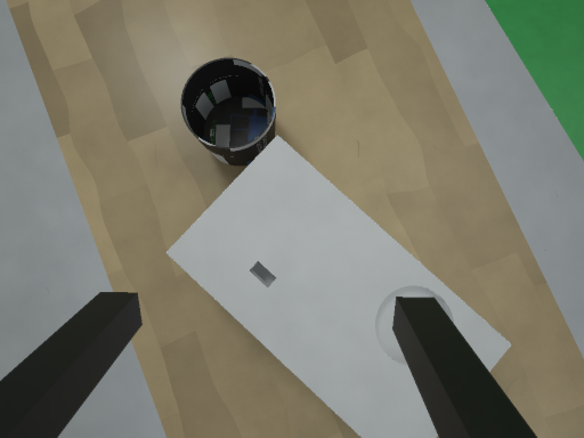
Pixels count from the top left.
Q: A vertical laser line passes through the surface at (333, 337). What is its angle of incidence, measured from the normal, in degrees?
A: 0°
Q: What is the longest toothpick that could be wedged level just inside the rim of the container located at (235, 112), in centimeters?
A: 6 cm
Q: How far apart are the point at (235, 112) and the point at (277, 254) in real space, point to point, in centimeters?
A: 14 cm
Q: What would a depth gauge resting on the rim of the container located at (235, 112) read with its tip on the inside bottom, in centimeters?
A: 5 cm
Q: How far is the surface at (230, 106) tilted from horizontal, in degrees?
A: 0°
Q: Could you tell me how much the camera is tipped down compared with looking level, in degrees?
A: 84°
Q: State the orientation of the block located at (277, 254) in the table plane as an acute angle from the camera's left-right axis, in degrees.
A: 42°
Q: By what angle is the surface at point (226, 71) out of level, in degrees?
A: 88°
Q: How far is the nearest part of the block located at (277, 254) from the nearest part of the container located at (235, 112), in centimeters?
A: 1 cm
